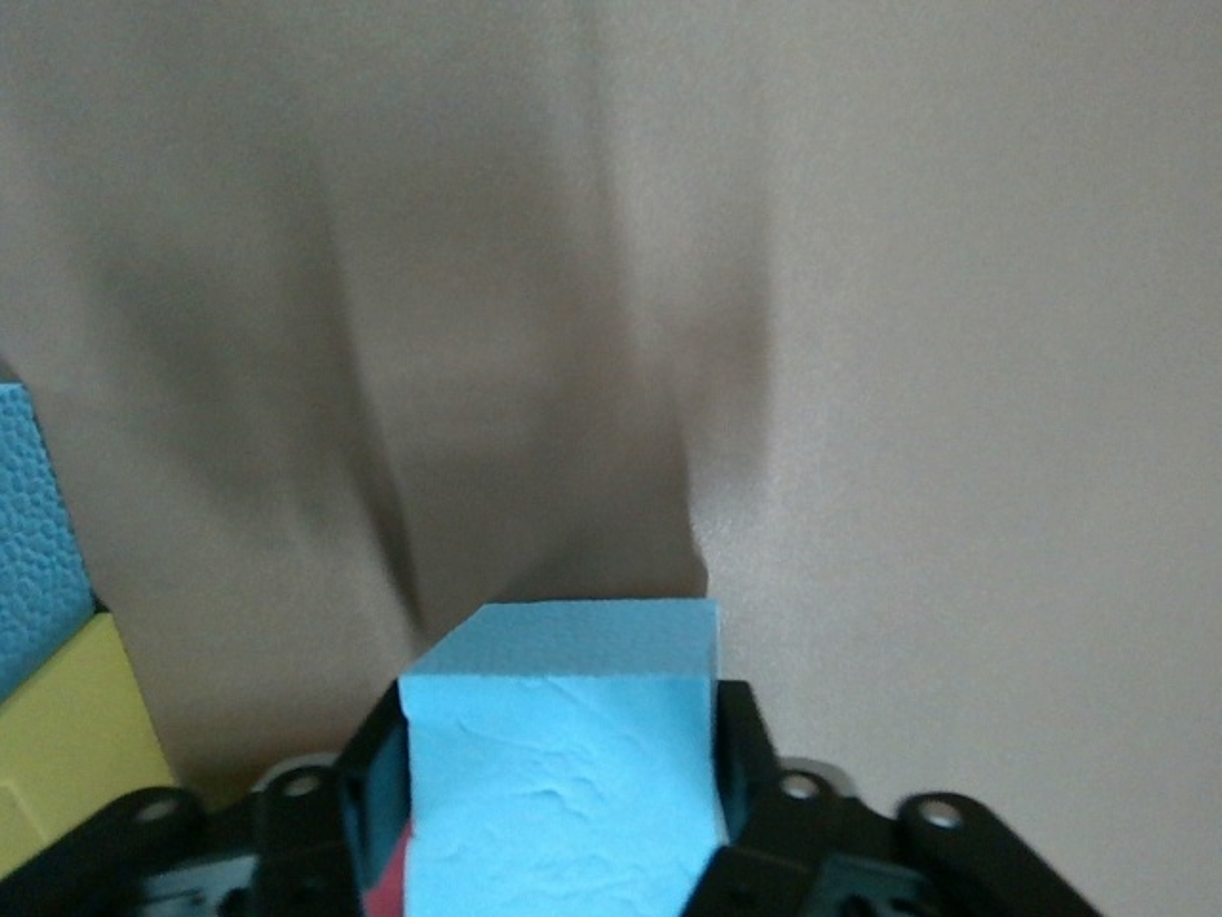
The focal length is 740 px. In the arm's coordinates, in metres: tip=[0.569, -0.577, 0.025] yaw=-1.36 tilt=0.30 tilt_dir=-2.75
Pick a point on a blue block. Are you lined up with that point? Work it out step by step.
Blue block: at (562, 715)
Spot straight below the gripper: (570, 746)
Error right in the picture: about -0.001 m
Error up in the picture: about 0.025 m
Picture right, in the arm's axes = (cos(yaw), sin(yaw)) = (cos(-1.36), sin(-1.36)) = (0.209, -0.978)
Picture up, in the arm's axes = (-sin(yaw), cos(yaw)) = (0.978, 0.209)
Move = error right * picture right + error up * picture up = -0.001 * (0.209, -0.978) + 0.025 * (0.978, 0.209) = (0.024, 0.006) m
Goal = tip + move = (0.569, -0.577) + (0.024, 0.006) = (0.593, -0.571) m
Distance to move = sqrt(0.024^2 + 0.006^2) = 0.025 m
Lined up (within 0.02 m)? 0.025 >= 0.02, so no
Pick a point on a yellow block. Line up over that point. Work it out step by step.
Yellow block: at (79, 740)
Spot straight below the gripper: (570, 746)
Error right in the picture: about -0.115 m
Error up in the picture: about -0.002 m
Picture right, in the arm's axes = (cos(yaw), sin(yaw)) = (cos(-1.36), sin(-1.36)) = (0.209, -0.978)
Picture up, in the arm's axes = (-sin(yaw), cos(yaw)) = (0.978, 0.209)
Move = error right * picture right + error up * picture up = -0.115 * (0.209, -0.978) + (-0.002) * (0.978, 0.209) = (-0.026, 0.112) m
Goal = tip + move = (0.569, -0.577) + (-0.026, 0.112) = (0.543, -0.465) m
Distance to move = sqrt((-0.026)^2 + 0.112^2) = 0.115 m
Lined up before the move (within 0.02 m)? 0.115 >= 0.02, so no
